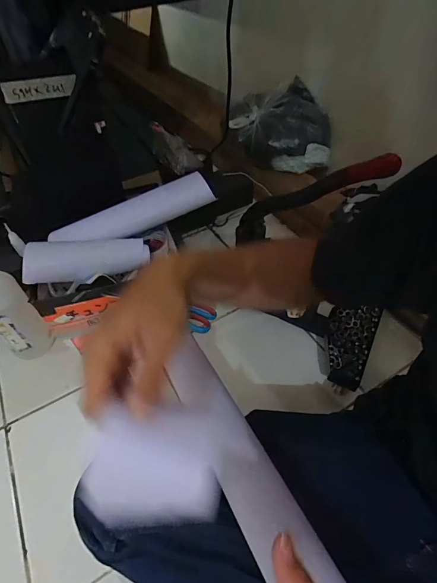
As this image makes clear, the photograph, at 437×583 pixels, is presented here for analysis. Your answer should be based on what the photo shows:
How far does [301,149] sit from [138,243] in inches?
21.79

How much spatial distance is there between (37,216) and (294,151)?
2.159 feet

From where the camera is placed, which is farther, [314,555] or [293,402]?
[293,402]

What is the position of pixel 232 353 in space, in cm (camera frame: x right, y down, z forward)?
(2.8, 12.4, 67.4)

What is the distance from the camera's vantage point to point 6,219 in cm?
71.5

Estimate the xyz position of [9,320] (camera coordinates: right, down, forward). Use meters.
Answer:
(-0.379, 0.053, 0.612)

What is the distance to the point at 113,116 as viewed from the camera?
0.763 m

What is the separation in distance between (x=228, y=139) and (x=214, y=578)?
3.128 ft

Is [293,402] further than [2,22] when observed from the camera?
Yes

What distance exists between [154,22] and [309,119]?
106.6 cm

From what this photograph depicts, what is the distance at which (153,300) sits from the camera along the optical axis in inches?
9.77

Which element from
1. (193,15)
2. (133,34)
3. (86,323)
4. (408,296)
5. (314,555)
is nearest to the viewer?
(314,555)

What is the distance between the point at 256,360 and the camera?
674 mm

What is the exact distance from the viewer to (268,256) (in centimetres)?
39.2

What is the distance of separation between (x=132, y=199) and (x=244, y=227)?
0.217 m

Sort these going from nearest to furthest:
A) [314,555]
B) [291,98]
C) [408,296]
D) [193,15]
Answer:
[314,555]
[408,296]
[291,98]
[193,15]

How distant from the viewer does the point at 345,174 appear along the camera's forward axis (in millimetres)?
460

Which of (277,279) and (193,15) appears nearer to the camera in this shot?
(277,279)

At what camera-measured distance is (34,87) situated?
0.436 meters

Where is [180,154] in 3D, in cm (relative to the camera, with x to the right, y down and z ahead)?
(-9.5, -34.6, 85.3)

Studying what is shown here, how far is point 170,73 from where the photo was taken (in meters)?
1.652

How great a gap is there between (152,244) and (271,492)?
1.826 feet

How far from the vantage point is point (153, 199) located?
2.082 feet
